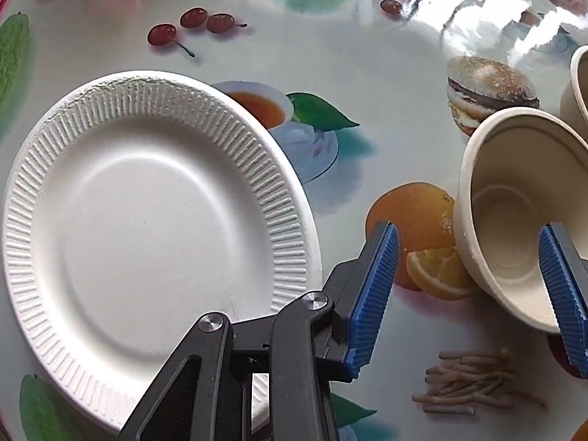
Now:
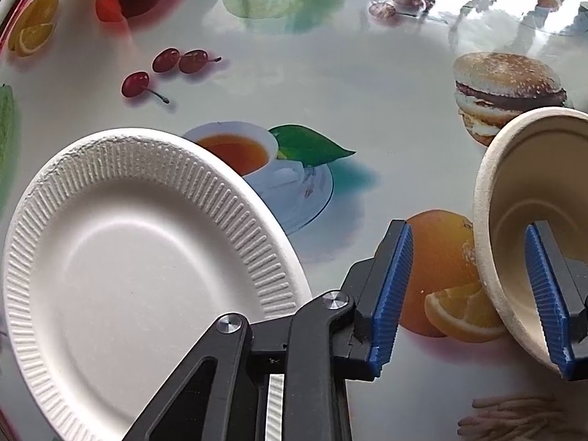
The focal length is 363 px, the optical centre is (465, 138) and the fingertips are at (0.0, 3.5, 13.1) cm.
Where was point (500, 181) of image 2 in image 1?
[478, 166]
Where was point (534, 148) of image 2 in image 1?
[508, 140]
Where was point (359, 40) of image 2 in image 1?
[367, 28]
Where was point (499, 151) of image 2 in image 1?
[480, 140]
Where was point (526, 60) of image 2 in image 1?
[508, 68]
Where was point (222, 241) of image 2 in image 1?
[241, 183]
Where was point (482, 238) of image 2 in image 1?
[465, 213]
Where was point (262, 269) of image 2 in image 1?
[277, 211]
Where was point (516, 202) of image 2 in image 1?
[488, 185]
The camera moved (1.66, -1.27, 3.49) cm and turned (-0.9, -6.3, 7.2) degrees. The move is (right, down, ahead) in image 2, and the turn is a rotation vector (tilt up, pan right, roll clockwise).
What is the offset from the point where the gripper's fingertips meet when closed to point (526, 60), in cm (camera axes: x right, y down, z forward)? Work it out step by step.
Match in image 1: (508, 68)
Lens distortion: too large to triangulate
Depth by eye ≈ 27.0 cm
Right of the camera ≈ 4.7 cm
Down from the camera ≈ -6.0 cm
Offset = (right, down, depth) - fingertips = (4.7, -6.0, 27.0) - (0.0, 3.5, 13.1) = (4.7, -9.5, 13.9) cm
Between the fingers? no
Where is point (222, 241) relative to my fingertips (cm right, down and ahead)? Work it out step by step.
Match in image 1: (241, 183)
Lens distortion: too large to triangulate
Depth by eye ≈ 12.4 cm
Right of the camera ≈ -10.3 cm
Down from the camera ≈ 4.4 cm
Offset = (right, down, depth) - fingertips = (-10.3, 4.4, 12.4) - (0.0, 3.5, 13.1) = (-10.3, 0.9, -0.7) cm
Between the fingers? no
